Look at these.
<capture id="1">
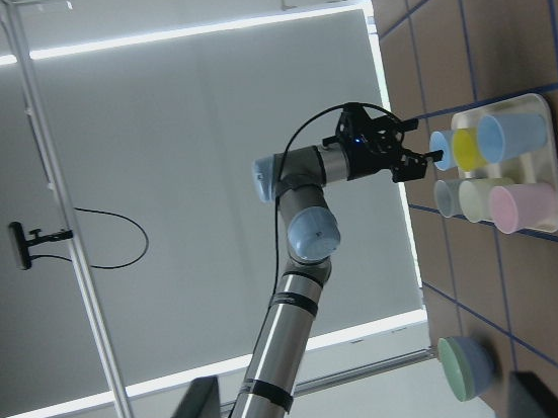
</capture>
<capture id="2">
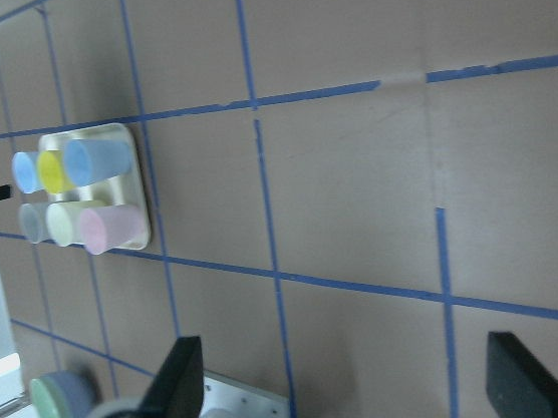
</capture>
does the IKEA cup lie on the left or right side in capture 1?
right
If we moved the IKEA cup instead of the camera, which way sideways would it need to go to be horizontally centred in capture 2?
right
